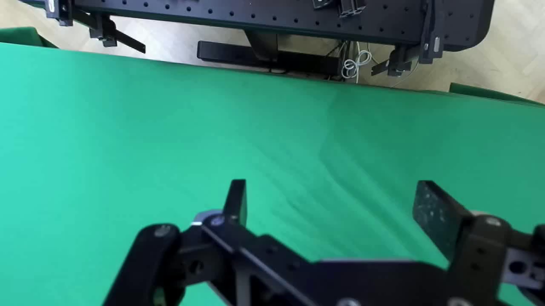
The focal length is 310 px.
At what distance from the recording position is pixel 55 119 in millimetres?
606

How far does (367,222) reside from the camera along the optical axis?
2.077 ft

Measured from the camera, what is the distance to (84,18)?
508mm

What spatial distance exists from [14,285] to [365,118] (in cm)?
80.7

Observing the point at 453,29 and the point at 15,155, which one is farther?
the point at 15,155

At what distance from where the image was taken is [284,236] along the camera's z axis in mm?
640

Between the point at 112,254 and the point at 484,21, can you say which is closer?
the point at 484,21

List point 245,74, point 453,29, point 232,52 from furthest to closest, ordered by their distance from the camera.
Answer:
point 232,52 > point 245,74 > point 453,29

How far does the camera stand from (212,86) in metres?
0.593

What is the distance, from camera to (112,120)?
1.987 ft

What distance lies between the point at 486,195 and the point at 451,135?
0.474ft

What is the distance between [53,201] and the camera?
2.078 feet

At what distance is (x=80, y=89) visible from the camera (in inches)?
23.46

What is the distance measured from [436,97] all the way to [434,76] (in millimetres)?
946

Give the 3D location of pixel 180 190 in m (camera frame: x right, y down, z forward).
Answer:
(-0.188, 0.072, 0.627)

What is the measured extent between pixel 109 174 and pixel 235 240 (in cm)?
61.1

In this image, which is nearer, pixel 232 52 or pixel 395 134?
pixel 395 134

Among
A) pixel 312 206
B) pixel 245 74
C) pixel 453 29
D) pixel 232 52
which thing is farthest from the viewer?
pixel 232 52

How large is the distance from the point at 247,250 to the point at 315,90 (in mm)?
529

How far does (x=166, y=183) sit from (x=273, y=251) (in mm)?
576

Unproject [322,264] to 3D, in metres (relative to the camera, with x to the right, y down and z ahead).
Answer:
(0.014, 0.032, 0.091)

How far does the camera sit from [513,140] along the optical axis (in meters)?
0.602

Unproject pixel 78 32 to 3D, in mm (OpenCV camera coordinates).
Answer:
(-844, -529, 1347)
